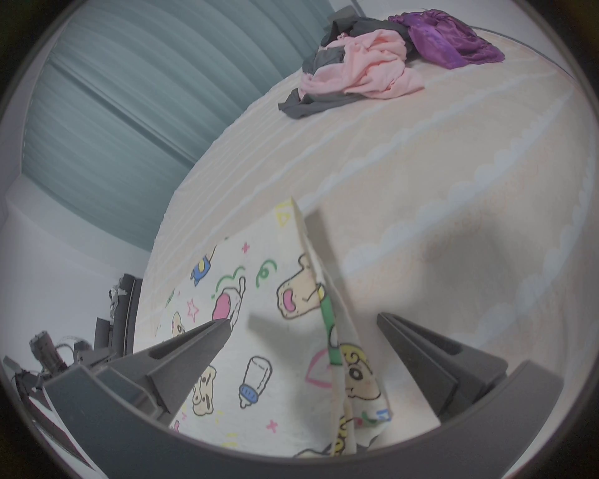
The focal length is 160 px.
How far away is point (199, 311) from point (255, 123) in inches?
22.19

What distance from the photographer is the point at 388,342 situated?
0.247ft

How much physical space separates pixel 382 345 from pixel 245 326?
0.087 m

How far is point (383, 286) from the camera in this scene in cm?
9.0

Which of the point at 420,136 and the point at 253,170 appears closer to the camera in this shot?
the point at 420,136

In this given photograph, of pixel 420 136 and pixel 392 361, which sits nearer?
pixel 392 361

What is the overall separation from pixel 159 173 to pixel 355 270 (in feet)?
5.948

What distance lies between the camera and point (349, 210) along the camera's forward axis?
0.125 metres

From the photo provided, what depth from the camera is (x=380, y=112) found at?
0.149 m

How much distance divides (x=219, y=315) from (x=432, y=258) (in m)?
0.159

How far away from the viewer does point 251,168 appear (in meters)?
0.273

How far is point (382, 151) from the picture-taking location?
12.7 cm

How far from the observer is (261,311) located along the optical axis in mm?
97

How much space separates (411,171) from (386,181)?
2.2 centimetres

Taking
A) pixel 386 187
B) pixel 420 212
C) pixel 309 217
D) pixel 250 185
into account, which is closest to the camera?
pixel 420 212

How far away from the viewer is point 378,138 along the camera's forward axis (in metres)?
0.135

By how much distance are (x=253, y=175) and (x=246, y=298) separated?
0.217 meters

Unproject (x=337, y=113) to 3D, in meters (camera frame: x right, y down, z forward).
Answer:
(0.056, -0.186, 0.197)

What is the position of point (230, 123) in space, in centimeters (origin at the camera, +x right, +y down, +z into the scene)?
(-55.2, -94.1, 106.3)

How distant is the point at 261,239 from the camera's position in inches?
4.35

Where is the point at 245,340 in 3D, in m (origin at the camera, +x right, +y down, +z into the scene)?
(-0.037, 0.069, 0.097)

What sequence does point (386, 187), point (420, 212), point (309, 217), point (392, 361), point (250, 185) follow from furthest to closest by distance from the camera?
point (250, 185) > point (309, 217) > point (386, 187) > point (420, 212) > point (392, 361)

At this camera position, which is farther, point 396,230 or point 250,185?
point 250,185
